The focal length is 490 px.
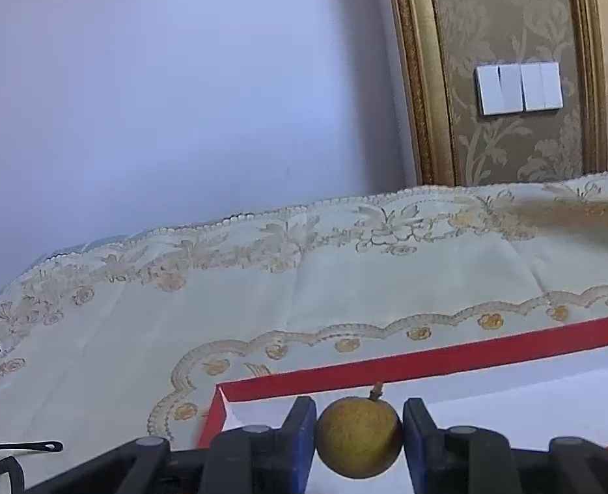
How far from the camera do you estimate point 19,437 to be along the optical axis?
31.1 centimetres

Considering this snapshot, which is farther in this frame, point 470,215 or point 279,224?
point 279,224

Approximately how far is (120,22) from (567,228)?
825 millimetres

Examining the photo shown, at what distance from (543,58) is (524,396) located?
2.502 ft

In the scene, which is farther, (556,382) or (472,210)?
(472,210)

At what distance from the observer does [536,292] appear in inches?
13.74

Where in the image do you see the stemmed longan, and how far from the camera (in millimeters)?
(358,437), 129 millimeters

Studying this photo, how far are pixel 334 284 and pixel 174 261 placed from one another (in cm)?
22.4

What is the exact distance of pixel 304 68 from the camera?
86.3cm

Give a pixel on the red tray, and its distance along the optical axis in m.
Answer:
[441, 358], 0.258 m

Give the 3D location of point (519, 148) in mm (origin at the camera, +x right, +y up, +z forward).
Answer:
(400, 194, 842)

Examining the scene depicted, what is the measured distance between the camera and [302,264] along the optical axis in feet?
1.576

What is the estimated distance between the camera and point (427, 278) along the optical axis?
408 mm

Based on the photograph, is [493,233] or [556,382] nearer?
[556,382]

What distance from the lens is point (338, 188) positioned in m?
0.947

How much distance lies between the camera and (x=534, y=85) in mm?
794

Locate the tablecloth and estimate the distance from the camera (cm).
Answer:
[311, 282], 44.2 cm

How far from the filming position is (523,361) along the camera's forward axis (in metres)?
0.252

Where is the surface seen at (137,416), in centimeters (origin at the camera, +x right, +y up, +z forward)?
(-12.0, -11.6, 31.4)

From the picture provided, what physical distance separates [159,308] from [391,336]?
0.237 metres
